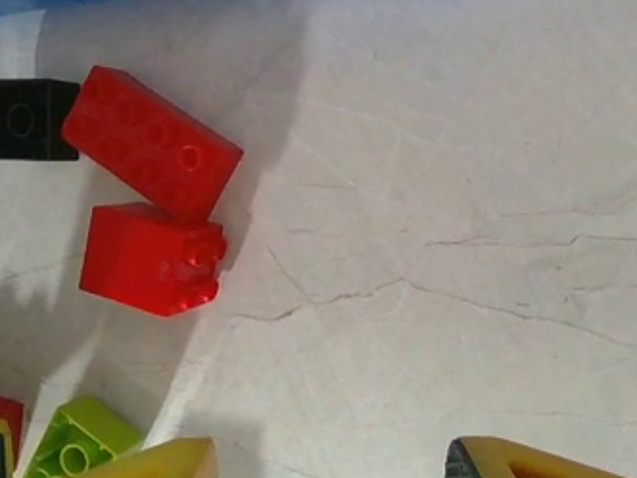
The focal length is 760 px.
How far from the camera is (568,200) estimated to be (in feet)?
0.819

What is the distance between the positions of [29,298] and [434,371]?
0.574 ft

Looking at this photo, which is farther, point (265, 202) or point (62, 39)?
point (62, 39)

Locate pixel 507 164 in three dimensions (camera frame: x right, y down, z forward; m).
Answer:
(0.064, -0.026, 0.255)

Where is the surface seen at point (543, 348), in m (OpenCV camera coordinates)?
(0.076, 0.037, 0.257)

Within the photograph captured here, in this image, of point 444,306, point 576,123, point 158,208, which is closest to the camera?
point 576,123

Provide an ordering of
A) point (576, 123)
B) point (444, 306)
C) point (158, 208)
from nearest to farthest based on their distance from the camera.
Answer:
point (576, 123) < point (444, 306) < point (158, 208)

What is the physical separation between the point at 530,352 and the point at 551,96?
86mm

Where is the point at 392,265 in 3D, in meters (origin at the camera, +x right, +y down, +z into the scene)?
(0.027, 0.009, 0.271)

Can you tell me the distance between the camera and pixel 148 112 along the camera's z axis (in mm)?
275

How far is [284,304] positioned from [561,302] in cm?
10.0

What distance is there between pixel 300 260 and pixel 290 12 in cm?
9.2

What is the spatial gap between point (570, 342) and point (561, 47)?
0.323 ft

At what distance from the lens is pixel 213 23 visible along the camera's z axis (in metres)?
0.285

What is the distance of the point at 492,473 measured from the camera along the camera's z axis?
8.0 centimetres

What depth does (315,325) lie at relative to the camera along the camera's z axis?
283 millimetres

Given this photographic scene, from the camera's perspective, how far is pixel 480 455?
0.084 metres

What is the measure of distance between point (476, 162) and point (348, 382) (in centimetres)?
9.3

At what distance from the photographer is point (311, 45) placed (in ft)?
0.897

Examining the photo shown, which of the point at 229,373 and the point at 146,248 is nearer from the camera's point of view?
the point at 146,248

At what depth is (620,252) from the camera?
0.246 meters

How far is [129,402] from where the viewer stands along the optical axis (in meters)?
0.313

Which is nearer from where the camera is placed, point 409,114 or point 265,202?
point 409,114
